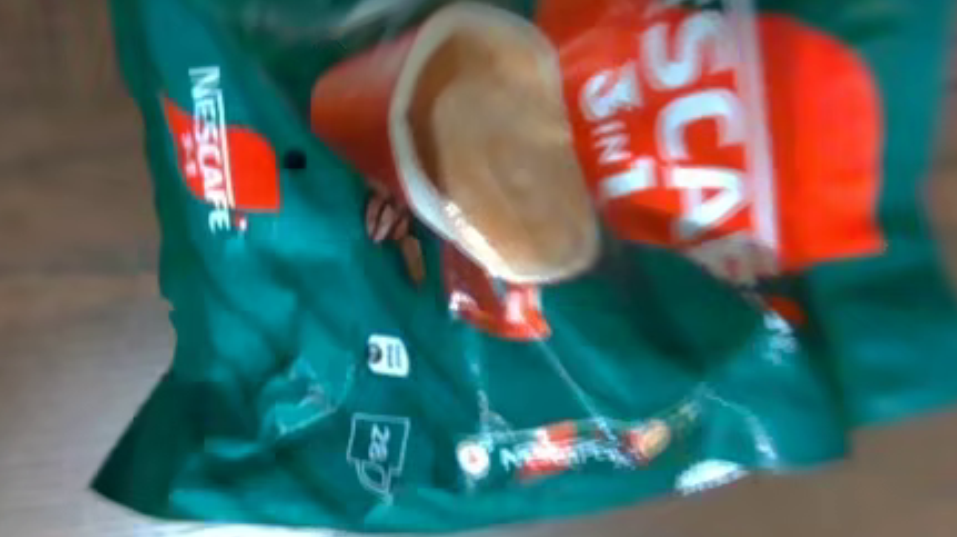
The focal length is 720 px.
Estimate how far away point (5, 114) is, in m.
0.214
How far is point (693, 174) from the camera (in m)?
0.176
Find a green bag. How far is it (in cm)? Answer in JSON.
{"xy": [407, 389], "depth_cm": 17.3}
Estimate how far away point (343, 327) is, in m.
0.178
